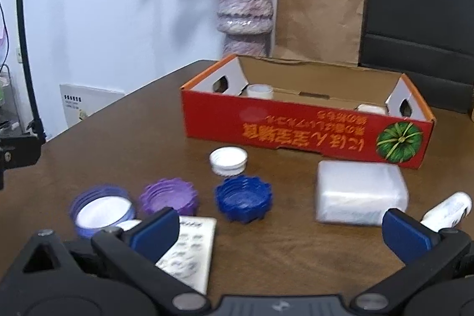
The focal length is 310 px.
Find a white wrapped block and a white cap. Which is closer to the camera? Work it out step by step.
White wrapped block: pixel (360, 191), depth ≈ 27.1 cm
White cap: pixel (229, 160), depth ≈ 34.4 cm
Comparison: 27.1 < 34.4
Closer: white wrapped block
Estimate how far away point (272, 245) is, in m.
0.26
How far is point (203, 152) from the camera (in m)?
0.39
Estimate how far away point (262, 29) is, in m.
0.66
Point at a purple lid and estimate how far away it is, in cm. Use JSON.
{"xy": [169, 196], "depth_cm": 27.8}
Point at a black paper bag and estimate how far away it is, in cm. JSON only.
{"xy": [423, 19], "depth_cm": 54.4}
